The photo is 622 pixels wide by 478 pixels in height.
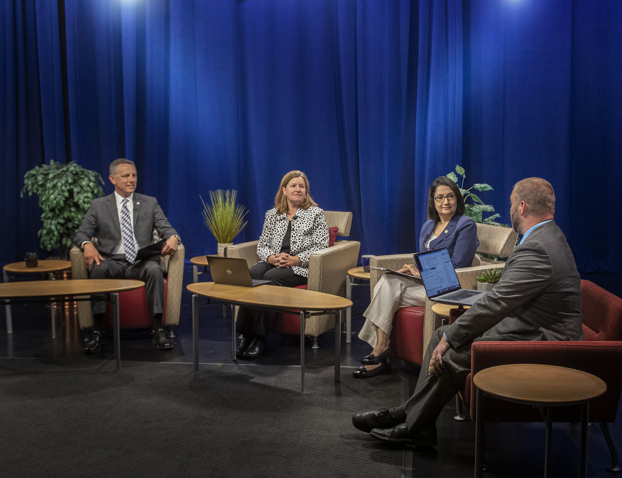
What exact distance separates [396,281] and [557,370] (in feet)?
4.72

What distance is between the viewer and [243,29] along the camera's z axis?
6602 millimetres

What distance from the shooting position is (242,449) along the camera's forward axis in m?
2.39

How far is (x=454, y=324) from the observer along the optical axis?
7.38 feet

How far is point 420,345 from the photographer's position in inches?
123

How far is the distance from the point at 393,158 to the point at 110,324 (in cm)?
348

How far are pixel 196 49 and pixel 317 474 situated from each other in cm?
573

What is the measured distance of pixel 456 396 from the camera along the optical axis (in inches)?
115

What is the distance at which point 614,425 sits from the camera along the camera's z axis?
2.66 metres

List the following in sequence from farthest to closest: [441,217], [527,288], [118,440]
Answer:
[441,217], [118,440], [527,288]

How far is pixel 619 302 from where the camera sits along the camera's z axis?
2.25 metres

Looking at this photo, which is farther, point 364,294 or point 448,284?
point 364,294

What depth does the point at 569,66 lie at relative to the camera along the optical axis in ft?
18.8

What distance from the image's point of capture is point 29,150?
22.4 feet

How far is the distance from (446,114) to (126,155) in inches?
150

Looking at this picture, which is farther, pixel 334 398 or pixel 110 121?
pixel 110 121

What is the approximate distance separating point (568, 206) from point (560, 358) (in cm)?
438

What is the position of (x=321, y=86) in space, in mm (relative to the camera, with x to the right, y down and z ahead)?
(123, -1718, 6375)

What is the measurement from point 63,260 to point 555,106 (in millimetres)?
4947

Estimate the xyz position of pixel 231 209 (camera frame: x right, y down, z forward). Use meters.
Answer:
(-0.79, -0.30, 5.63)

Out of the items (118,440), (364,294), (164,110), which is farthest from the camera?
(164,110)

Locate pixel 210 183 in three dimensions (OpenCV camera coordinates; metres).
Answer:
(-1.23, -0.68, 6.94)

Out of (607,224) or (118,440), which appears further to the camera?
(607,224)
